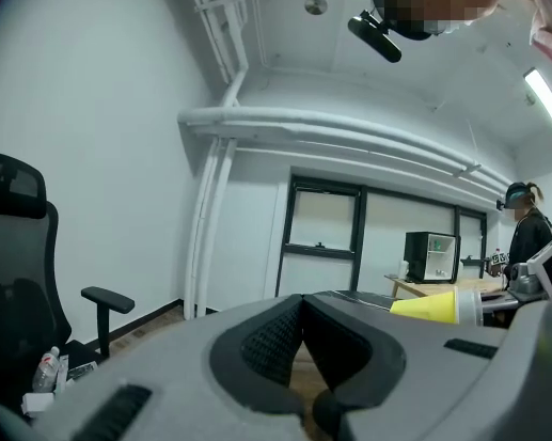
Input: Which is closer to the camera if you compare the surface at column 395, row 110 and the surface at column 420, row 267?
Output: the surface at column 420, row 267
Input: Please tell me the depth of the surface at column 262, row 295 as seen from the camera. Round it.
Output: roughly 160 centimetres
Input: Guess how far the surface at column 221, row 265 is from the lens. Round it.
Output: roughly 168 centimetres
Input: Find the real distance, not the image one, between the surface at column 262, row 295 and the surface at column 174, row 248. Round it.
Output: roughly 107 centimetres
Input: From this vantage point, how far off is the surface at column 174, row 248? Round it.
Output: roughly 165 centimetres
